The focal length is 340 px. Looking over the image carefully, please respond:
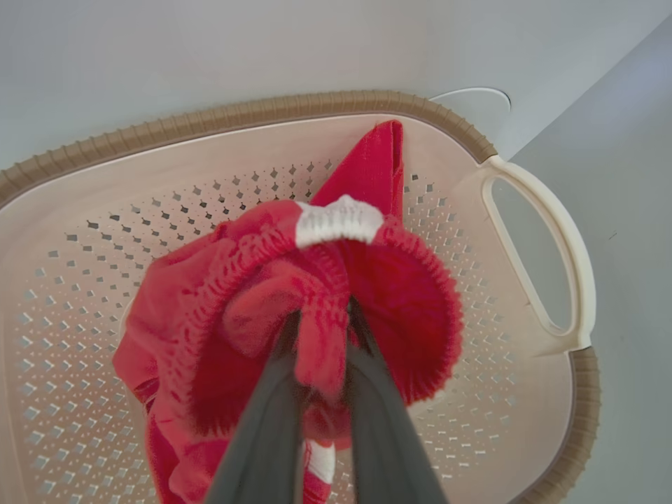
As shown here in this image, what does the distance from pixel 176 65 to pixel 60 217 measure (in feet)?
0.317

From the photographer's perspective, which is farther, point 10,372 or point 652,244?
point 652,244

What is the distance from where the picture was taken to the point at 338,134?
0.611ft

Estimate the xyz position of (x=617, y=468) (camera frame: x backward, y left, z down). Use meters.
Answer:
(-0.269, -0.230, 0.177)

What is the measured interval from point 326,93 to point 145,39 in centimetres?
8.4

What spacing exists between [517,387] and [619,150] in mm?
344

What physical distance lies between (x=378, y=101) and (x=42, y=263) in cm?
19.5

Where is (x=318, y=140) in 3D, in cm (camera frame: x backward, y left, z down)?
(-18.6, 1.0, -6.1)

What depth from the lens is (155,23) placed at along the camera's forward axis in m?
0.112

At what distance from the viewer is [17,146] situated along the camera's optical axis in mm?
145

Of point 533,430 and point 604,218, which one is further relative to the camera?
point 604,218

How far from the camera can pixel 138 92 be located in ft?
0.452

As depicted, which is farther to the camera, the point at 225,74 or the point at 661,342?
the point at 661,342

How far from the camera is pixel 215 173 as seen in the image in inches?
7.27

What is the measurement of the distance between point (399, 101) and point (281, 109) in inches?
2.44

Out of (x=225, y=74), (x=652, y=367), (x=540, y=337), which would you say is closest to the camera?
(x=225, y=74)

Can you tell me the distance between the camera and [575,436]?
15.4 cm

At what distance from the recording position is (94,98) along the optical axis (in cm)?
13.4

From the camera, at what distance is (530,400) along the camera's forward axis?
0.589ft

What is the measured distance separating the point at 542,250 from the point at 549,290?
0.038 metres

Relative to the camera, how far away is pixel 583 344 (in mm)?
159

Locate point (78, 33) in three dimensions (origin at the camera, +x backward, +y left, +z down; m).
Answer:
(-0.107, 0.086, -0.073)

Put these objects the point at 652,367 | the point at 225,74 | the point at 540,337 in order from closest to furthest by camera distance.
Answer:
1. the point at 225,74
2. the point at 540,337
3. the point at 652,367
